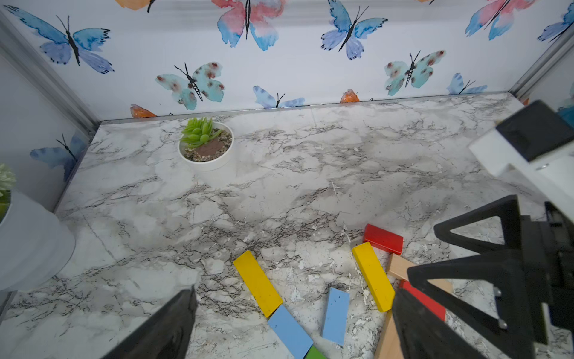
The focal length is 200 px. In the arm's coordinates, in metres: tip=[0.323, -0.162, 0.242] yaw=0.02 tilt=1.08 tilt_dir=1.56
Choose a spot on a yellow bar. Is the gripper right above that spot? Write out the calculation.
Yellow bar: at (268, 298)
Spot straight below the gripper: (280, 320)
Error right in the picture ~ -0.019 m
Error up in the picture ~ 0.024 m
Picture right, in the arm's axes = (cos(yaw), sin(yaw)) = (cos(0.02), sin(0.02)) = (1.000, 0.020)
Picture up, in the arm's axes = (-sin(yaw), cos(yaw)) = (-0.020, 1.000)
Move = error right * picture right + error up * picture up = -0.019 * (1.000, 0.020) + 0.024 * (-0.020, 1.000) = (-0.019, 0.024) m
Target = tip + move = (0.323, -0.162) + (-0.019, 0.024) = (0.304, -0.138) m
Length of the move = sqrt((-0.019)**2 + 0.024**2) = 0.031 m
Lined up (within 0.02 m)? 0.031 >= 0.02, so no
